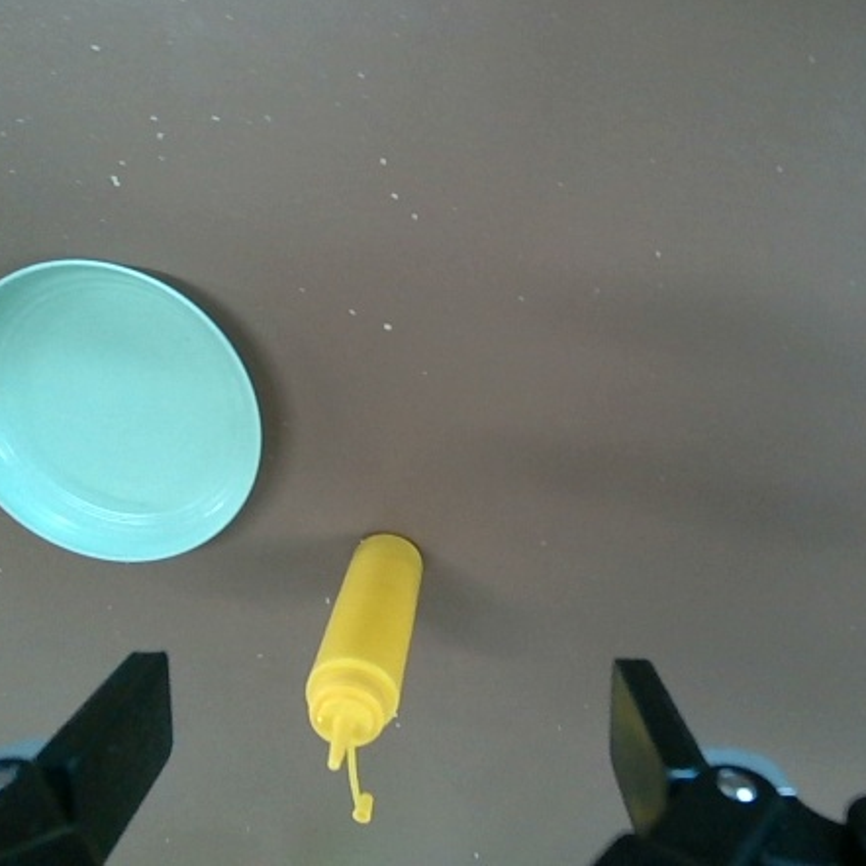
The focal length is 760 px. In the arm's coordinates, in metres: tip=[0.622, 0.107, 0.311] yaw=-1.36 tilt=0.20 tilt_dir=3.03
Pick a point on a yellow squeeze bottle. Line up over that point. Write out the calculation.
Yellow squeeze bottle: pixel (357, 671)
Where the gripper would land: (458, 340)
Error right in the picture ≈ -0.045 m
Error up in the picture ≈ -0.140 m
Picture right, in the arm's axes = (cos(yaw), sin(yaw)) = (cos(-1.36), sin(-1.36)) = (0.209, -0.978)
Picture up, in the arm's axes = (-sin(yaw), cos(yaw)) = (0.978, 0.209)
Move = error right · picture right + error up · picture up = -0.045 · (0.209, -0.978) + (-0.140) · (0.978, 0.209) = (-0.146, 0.015) m
Target = tip + move = (0.622, 0.107) + (-0.146, 0.015) = (0.476, 0.122) m
Length of the move = √((-0.146)² + 0.015²) = 0.147 m
Lined up before moving (within 0.02 m)? 0.147 ≥ 0.02, so no
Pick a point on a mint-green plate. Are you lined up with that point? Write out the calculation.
Mint-green plate: pixel (100, 400)
Where the gripper would land: (458, 340)
Error right in the picture ≈ -0.230 m
Error up in the picture ≈ -0.041 m
Picture right, in the arm's axes = (cos(yaw), sin(yaw)) = (cos(-1.36), sin(-1.36)) = (0.209, -0.978)
Picture up, in the arm's axes = (-sin(yaw), cos(yaw)) = (0.978, 0.209)
Move = error right · picture right + error up · picture up = -0.230 · (0.209, -0.978) + (-0.041) · (0.978, 0.209) = (-0.088, 0.216) m
Target = tip + move = (0.622, 0.107) + (-0.088, 0.216) = (0.534, 0.323) m
Length of the move = √((-0.088)² + 0.216²) = 0.233 m
Lined up (within 0.02 m)? 0.233 ≥ 0.02, so no
